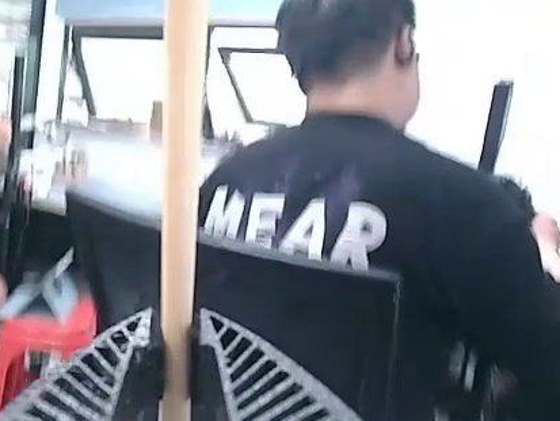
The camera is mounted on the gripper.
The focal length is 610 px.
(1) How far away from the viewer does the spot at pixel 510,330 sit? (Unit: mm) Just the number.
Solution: 669
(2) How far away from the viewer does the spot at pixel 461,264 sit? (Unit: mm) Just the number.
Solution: 644
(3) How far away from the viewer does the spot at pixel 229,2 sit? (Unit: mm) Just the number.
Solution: 2260
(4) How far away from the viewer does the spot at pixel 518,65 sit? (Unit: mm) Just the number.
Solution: 1879
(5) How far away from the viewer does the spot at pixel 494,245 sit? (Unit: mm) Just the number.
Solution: 645
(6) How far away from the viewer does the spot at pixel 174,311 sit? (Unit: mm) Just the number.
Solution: 129
